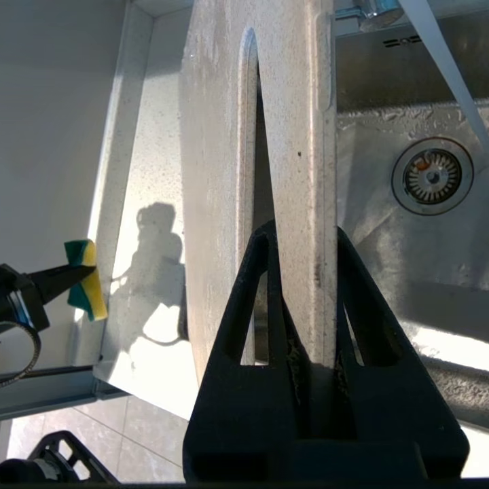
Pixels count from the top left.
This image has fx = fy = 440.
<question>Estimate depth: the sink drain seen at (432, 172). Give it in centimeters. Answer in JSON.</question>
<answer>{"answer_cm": 63.9}</answer>
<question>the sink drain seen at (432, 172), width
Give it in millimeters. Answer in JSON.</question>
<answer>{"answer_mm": 111}</answer>
